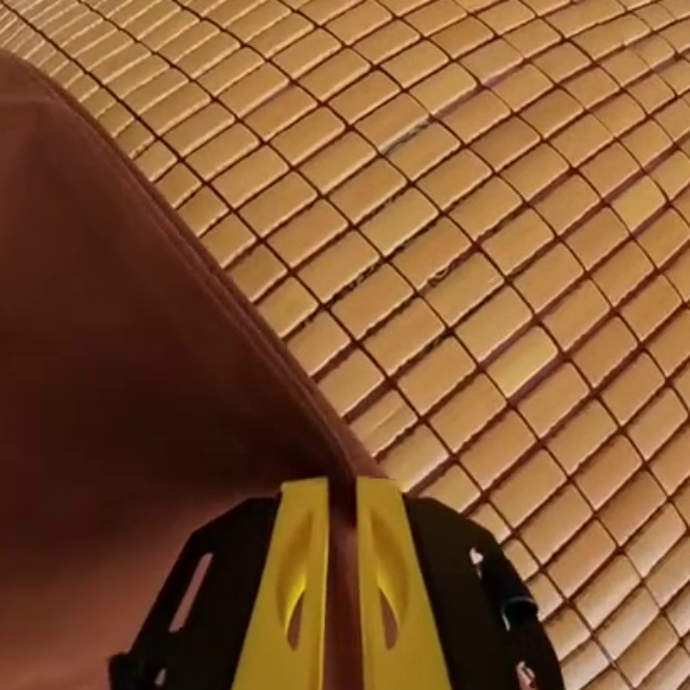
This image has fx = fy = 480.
The camera is separated from the spot at (518,88) by 0.225 m.
In the real scene, the spot at (405,273) and the spot at (631,332) are separated by 0.106 m, point to point.
The z-distance from the camera to the spot at (386,147) is 0.218 m.
From the viewpoint of this photo, the spot at (631,332) is 0.197 m away.
The range from the camera to the spot at (421,102) is 0.223 m.
The spot at (611,553) lies at roughly 0.176 m from the camera.
Going straight from the spot at (421,102) to the spot at (386,147) covers 0.033 m.
The camera sees the spot at (391,374) at a depth of 0.195 m.
